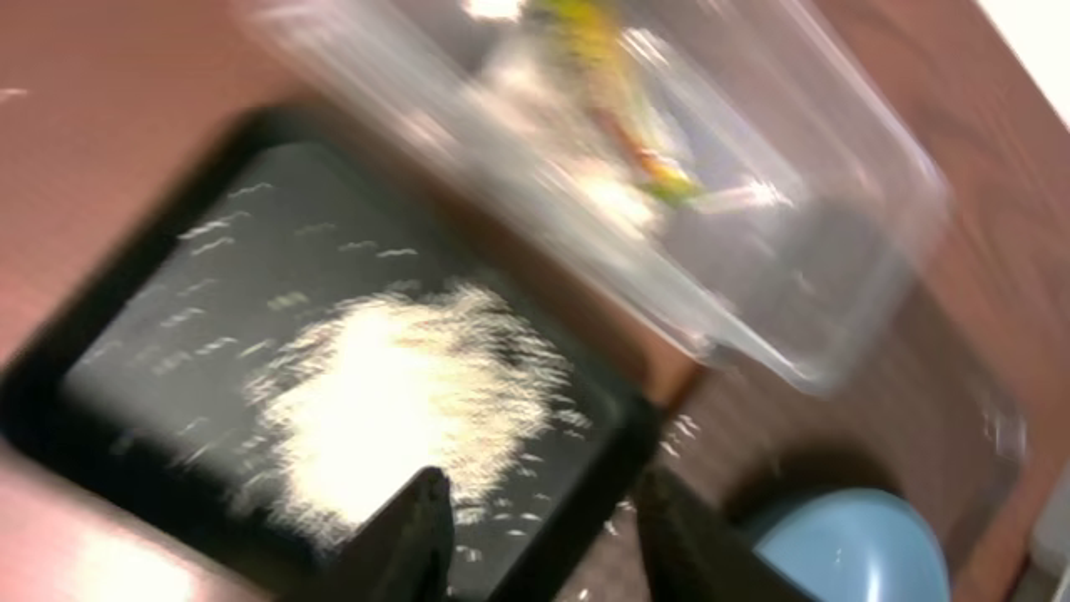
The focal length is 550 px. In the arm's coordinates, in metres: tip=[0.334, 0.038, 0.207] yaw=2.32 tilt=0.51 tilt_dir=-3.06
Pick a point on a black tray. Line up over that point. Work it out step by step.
Black tray: pixel (124, 410)
Going straight down, the gripper lands at: (407, 338)
Error right in the image ~ -0.135 m
Error up in the image ~ -0.032 m
Image right, in the arm's axes = (cos(yaw), sin(yaw)) = (cos(2.32), sin(2.32)) = (-0.681, 0.732)
Image up, in the arm's axes = (-sin(yaw), cos(yaw)) = (-0.732, -0.681)
Move = error right * image right + error up * image up = -0.135 * (-0.681, 0.732) + (-0.032) * (-0.732, -0.681) = (0.115, -0.077) m
Goal = tip + move = (0.334, 0.038) + (0.115, -0.077) = (0.449, -0.039) m
Distance to move = sqrt(0.115**2 + (-0.077)**2) = 0.138 m
Lined up before the move (within 0.02 m)? 0.138 >= 0.02, so no
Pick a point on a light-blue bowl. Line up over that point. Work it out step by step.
Light-blue bowl: pixel (853, 545)
Going straight down, the gripper lands at: (407, 338)
Error right in the image ~ 0.321 m
Error up in the image ~ -0.165 m
Image right, in the arm's axes = (cos(yaw), sin(yaw)) = (cos(2.32), sin(2.32)) = (-0.681, 0.732)
Image up, in the arm's axes = (-sin(yaw), cos(yaw)) = (-0.732, -0.681)
Move = error right * image right + error up * image up = 0.321 * (-0.681, 0.732) + (-0.165) * (-0.732, -0.681) = (-0.098, 0.347) m
Goal = tip + move = (0.334, 0.038) + (-0.098, 0.347) = (0.236, 0.385) m
Distance to move = sqrt((-0.098)**2 + 0.347**2) = 0.361 m
Lined up before the move (within 0.02 m)? 0.361 >= 0.02, so no
